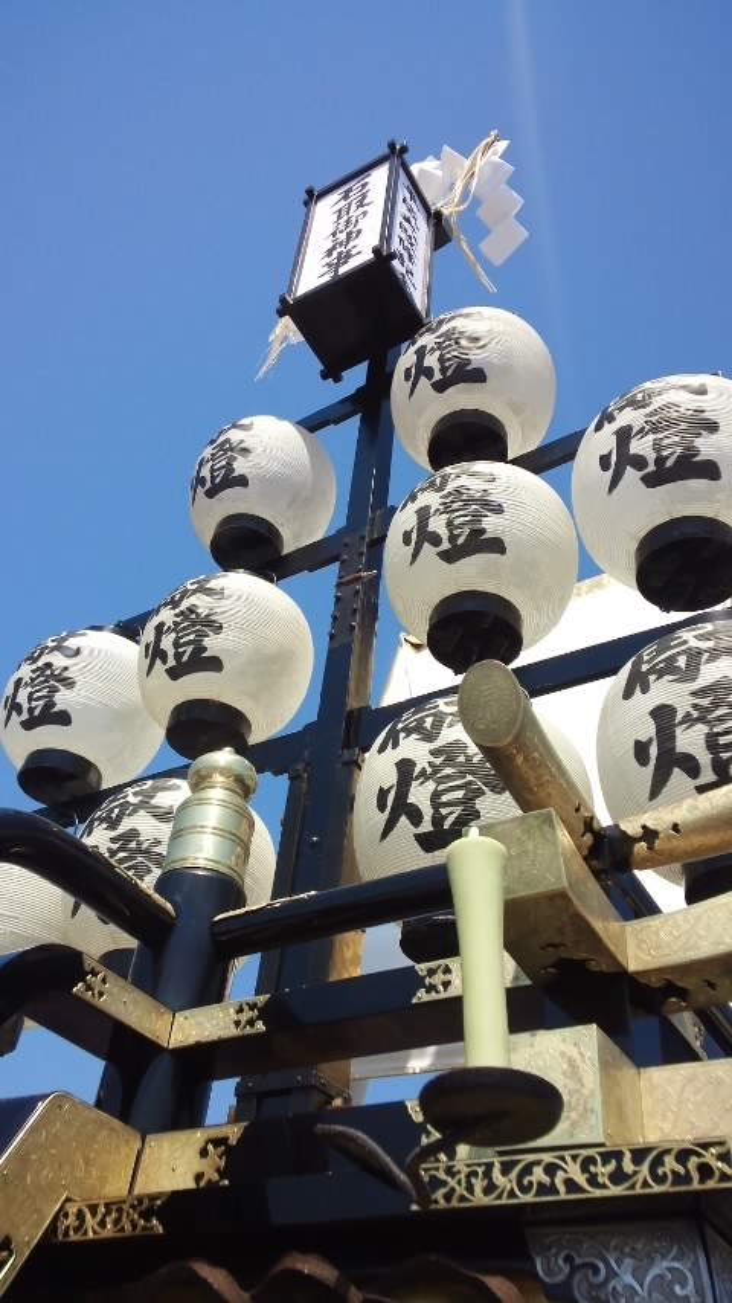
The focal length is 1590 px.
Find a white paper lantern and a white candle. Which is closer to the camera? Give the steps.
White paper lantern: at (430, 788), depth ≈ 216.9 cm
White candle: at (479, 946), depth ≈ 131.8 cm
Comparison: 131.8 < 216.9
Answer: white candle
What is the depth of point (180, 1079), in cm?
175.1
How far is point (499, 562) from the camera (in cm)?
243.8
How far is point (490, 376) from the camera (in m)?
2.918
